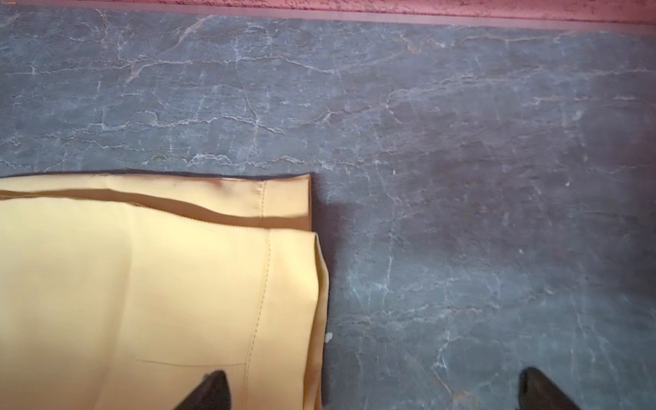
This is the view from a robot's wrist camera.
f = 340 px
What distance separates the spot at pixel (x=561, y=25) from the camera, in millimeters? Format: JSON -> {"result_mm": 280}
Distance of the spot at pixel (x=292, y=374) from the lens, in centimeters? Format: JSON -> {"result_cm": 21.7}
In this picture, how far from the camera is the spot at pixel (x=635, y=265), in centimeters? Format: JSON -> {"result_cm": 20.5}
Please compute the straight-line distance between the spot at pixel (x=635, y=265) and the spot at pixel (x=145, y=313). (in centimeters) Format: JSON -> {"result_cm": 35.3}
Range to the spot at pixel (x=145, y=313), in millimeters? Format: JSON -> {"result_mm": 277}
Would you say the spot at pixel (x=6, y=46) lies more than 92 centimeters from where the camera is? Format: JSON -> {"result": false}
